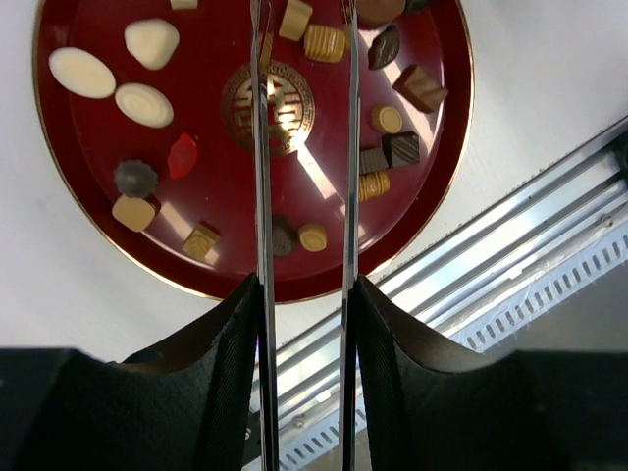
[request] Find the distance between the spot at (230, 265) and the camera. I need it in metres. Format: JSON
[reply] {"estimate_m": 0.323}
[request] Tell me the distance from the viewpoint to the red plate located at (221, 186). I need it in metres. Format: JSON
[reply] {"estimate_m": 0.302}
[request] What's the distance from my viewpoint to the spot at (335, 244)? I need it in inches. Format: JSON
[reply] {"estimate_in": 12.9}
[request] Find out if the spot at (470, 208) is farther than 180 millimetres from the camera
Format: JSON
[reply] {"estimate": true}
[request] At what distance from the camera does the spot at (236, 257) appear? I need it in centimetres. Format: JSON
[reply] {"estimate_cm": 32.1}
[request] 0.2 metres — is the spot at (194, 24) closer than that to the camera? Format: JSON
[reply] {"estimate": false}
